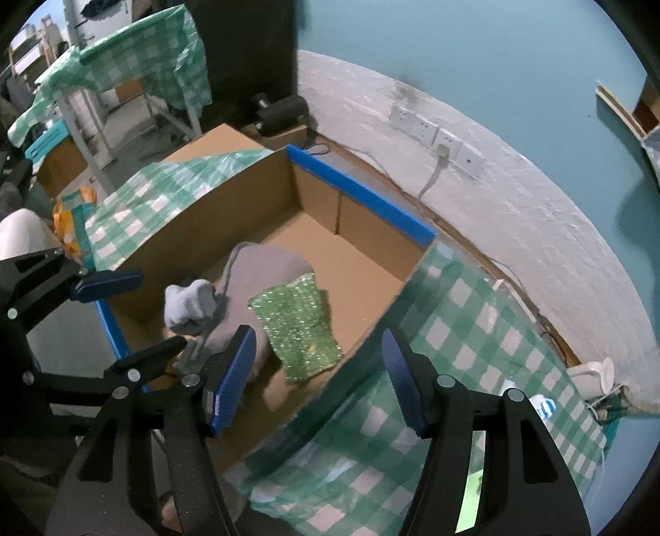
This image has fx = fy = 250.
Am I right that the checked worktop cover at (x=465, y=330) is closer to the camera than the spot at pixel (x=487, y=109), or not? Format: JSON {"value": true}
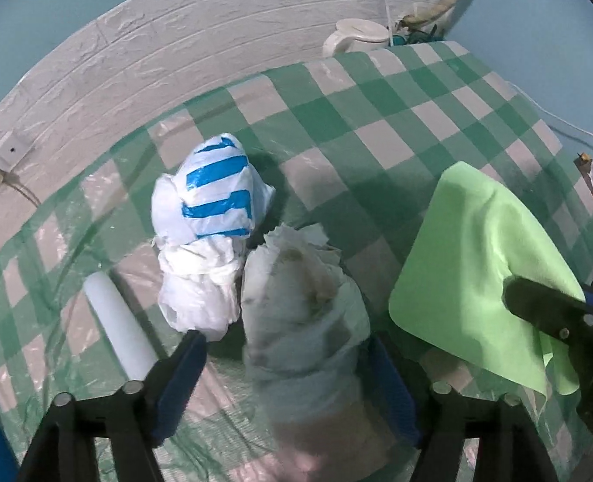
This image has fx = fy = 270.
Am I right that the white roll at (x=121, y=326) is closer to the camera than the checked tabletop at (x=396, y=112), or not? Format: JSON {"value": true}
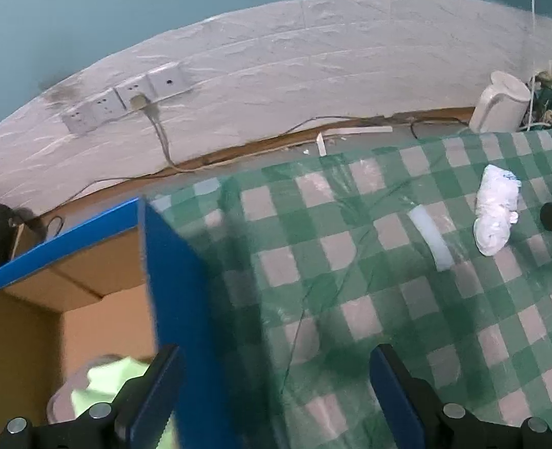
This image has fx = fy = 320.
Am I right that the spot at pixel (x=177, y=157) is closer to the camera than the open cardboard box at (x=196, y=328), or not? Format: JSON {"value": false}
